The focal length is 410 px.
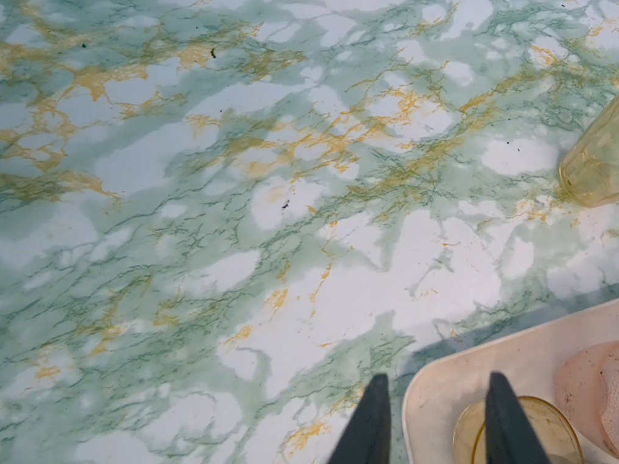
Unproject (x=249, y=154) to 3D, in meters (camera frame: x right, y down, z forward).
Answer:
(-0.049, -0.066, 0.387)

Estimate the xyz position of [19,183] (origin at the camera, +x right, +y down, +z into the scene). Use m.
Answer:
(-0.210, -0.040, 0.392)

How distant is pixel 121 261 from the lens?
37.4cm

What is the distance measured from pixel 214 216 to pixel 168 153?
6.6 centimetres

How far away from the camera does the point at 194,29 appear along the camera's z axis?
0.419m

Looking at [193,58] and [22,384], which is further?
[193,58]

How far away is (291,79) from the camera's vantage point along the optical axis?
0.402 metres

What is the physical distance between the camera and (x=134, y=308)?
36.5cm

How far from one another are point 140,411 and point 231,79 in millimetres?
253

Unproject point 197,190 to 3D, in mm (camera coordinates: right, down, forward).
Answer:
(-86, -36, 383)

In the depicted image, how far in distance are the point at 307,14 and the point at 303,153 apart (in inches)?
5.75

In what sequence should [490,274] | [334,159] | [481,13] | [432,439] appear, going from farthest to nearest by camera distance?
[481,13]
[334,159]
[490,274]
[432,439]

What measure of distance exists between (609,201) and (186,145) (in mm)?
383

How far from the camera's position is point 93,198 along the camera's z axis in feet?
1.268

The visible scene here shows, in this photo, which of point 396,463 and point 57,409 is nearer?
point 396,463

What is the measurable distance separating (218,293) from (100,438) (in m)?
0.103

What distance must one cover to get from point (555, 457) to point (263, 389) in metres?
0.210

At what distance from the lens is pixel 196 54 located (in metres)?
0.412

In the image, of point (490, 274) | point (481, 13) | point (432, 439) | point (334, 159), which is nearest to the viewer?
point (432, 439)

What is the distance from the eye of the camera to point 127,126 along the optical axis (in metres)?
0.399

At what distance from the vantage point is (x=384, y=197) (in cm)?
37.1

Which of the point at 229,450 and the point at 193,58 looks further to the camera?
the point at 193,58

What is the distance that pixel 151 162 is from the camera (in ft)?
1.282
